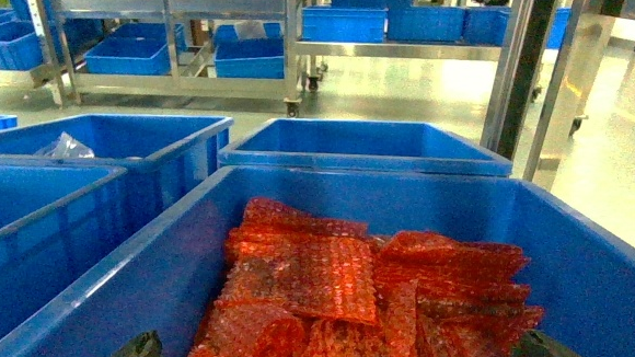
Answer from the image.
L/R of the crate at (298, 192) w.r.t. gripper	left
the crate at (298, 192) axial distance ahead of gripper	41 cm
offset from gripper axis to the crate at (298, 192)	1 cm to the left and 14 cm down
